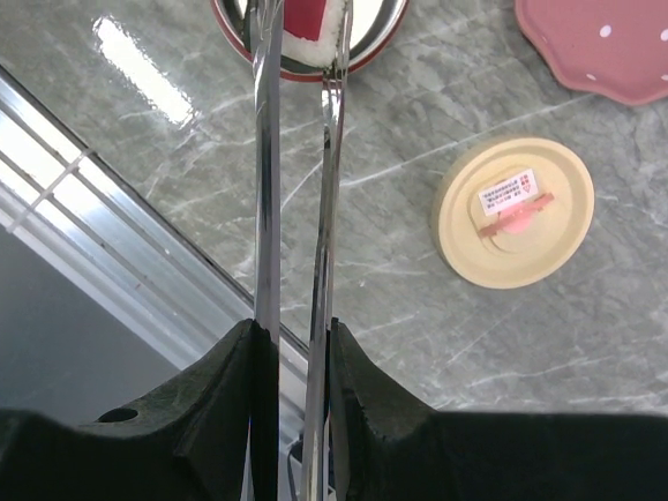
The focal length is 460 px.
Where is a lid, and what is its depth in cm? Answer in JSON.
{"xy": [512, 214], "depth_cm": 32.6}
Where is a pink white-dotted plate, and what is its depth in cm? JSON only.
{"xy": [605, 46], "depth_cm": 29.7}
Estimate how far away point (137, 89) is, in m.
0.310
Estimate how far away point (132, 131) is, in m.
0.321
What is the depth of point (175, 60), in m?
0.303
